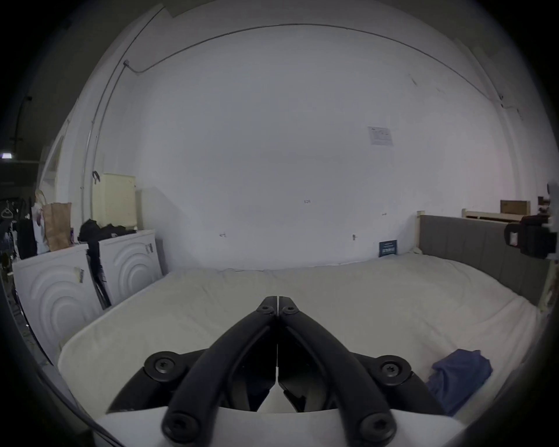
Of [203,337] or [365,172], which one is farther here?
[365,172]

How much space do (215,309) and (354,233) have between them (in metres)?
1.03

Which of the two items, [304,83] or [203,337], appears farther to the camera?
[304,83]

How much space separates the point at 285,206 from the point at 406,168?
1073 mm

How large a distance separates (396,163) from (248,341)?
1512 mm

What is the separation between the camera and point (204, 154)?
1169mm

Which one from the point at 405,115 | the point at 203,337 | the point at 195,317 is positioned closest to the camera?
the point at 203,337

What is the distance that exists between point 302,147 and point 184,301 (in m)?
1.22

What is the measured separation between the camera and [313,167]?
3.711 feet

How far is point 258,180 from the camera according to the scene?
3.817 feet

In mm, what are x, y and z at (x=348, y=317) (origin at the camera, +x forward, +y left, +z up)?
(515, -253, -345)

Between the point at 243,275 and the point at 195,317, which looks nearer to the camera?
the point at 195,317

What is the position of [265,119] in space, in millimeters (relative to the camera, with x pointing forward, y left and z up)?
(1115, 111, 808)

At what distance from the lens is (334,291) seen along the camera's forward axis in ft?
2.39

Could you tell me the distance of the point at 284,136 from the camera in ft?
3.68

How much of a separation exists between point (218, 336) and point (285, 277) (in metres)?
0.57

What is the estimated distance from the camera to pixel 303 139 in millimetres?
1115

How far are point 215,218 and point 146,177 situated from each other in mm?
898

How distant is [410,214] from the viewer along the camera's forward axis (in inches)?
43.60

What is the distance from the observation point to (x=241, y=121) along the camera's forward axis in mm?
1126

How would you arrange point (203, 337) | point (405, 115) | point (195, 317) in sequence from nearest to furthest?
point (203, 337) → point (195, 317) → point (405, 115)

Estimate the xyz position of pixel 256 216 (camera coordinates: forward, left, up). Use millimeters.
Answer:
(1186, 169, 60)

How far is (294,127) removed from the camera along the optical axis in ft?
3.64
